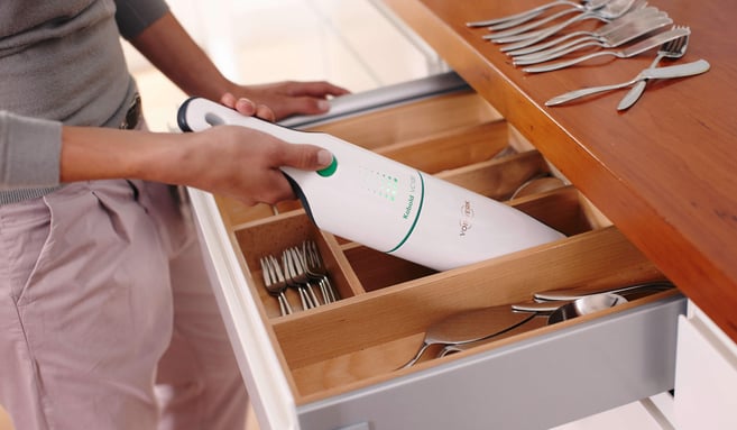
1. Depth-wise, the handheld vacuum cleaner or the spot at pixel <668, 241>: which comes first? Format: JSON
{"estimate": "spot at pixel <668, 241>"}
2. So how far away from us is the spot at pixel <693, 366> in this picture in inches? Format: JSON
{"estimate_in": 44.6}
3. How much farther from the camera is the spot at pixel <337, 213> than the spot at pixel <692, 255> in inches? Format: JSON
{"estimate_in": 8.6}
